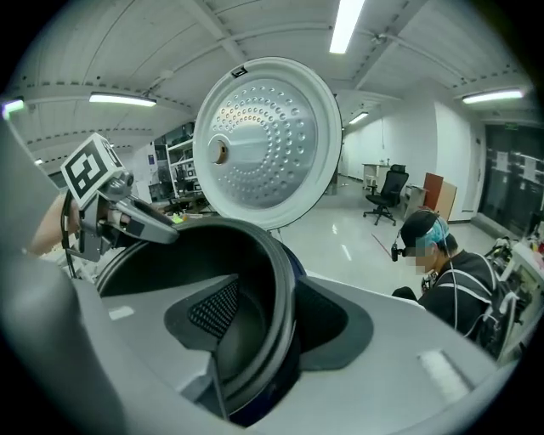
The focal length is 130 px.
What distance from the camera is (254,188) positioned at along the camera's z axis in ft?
0.67

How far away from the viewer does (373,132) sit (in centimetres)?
281.4

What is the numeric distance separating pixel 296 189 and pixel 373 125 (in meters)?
4.71

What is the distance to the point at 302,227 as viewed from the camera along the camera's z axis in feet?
7.09

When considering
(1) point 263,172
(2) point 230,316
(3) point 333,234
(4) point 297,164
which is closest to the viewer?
(2) point 230,316

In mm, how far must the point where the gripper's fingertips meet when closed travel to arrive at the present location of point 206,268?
114

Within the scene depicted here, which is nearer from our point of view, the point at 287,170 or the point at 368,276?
the point at 287,170

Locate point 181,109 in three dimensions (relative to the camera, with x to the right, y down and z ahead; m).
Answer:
(-2.202, -2.601, 2.303)

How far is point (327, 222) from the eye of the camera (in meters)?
2.21

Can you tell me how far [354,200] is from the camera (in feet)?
9.56

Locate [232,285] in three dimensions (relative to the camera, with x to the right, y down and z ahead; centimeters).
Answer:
(-3.1, 6.0, 9.6)

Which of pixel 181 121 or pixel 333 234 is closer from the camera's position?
pixel 333 234

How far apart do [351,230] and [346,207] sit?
0.98 m

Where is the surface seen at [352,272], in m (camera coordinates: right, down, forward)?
(0.879, 0.629, 1.172)

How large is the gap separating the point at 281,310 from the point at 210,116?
1.008ft

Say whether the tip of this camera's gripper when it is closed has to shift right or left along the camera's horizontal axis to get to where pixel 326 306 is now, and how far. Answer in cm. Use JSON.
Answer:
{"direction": "right", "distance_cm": 4.3}

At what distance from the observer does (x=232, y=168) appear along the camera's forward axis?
0.22 meters

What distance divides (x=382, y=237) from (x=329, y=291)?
2279 millimetres

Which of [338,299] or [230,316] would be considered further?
[230,316]

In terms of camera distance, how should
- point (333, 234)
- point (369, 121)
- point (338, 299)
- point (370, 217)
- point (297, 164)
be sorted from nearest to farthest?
point (338, 299)
point (297, 164)
point (333, 234)
point (370, 217)
point (369, 121)

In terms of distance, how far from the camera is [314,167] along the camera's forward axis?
0.15 m

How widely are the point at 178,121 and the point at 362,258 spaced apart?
17.030 feet

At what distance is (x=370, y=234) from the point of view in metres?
1.71

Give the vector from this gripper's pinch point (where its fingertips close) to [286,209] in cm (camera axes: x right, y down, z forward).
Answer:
(3.0, -5.9, 7.5)

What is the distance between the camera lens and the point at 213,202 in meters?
0.24

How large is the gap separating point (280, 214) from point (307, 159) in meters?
0.08

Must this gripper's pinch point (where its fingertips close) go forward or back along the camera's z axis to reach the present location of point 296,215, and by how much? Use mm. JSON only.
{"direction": "forward", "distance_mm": 65}
